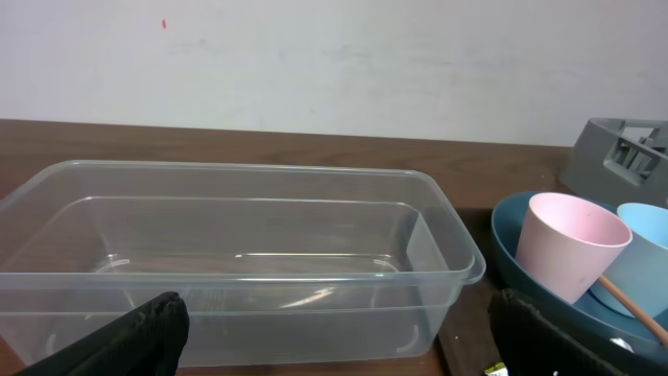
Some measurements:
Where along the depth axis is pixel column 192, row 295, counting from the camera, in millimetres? about 190 millimetres
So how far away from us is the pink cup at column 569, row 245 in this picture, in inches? about 10.3 inches
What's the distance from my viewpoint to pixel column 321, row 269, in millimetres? about 330 millimetres
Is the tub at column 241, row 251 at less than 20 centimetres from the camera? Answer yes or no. no
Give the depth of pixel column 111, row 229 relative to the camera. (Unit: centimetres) about 30.6 centimetres
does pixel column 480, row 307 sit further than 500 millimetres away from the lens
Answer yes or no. no
